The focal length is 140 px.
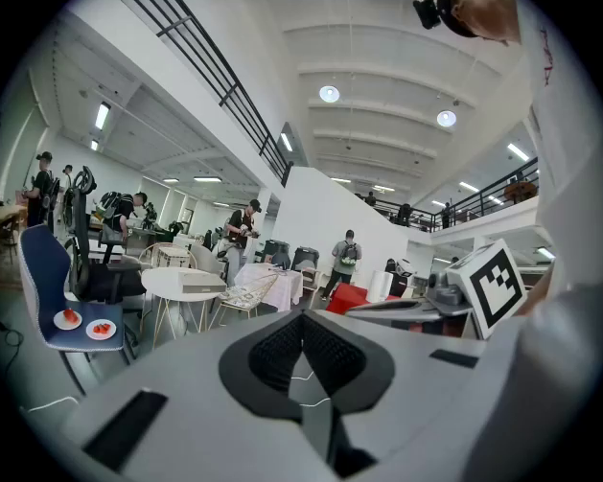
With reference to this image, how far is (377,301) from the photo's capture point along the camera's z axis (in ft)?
3.136

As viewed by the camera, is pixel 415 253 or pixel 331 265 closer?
pixel 331 265

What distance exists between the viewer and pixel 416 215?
5164 millimetres

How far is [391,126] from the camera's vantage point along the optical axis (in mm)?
4069

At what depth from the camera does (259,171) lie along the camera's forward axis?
306.5cm

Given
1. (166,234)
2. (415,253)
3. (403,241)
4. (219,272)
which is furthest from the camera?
(415,253)

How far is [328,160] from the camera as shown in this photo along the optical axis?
23.308ft

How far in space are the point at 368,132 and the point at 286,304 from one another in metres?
6.707

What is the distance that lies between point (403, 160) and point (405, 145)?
1.024 meters

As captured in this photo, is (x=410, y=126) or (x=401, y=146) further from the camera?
(x=401, y=146)

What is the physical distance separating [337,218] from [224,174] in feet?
11.758

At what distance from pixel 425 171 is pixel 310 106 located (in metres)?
6.136

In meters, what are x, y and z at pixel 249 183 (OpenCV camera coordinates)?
(-1.637, -1.823, 4.262)

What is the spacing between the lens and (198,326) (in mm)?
1160

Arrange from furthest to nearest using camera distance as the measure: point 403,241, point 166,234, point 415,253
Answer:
point 415,253 → point 166,234 → point 403,241

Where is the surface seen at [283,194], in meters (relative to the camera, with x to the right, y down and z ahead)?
(-0.577, -1.491, 4.439)

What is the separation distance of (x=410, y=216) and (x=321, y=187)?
13.818 feet

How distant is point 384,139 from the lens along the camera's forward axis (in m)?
4.803

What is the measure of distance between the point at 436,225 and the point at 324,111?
6367 millimetres

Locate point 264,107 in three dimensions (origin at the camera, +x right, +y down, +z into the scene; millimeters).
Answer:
(-912, -3254, 2726)

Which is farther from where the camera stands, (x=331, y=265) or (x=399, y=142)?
(x=399, y=142)

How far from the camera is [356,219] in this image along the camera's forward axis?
12.696ft

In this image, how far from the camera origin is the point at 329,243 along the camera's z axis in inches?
153.58
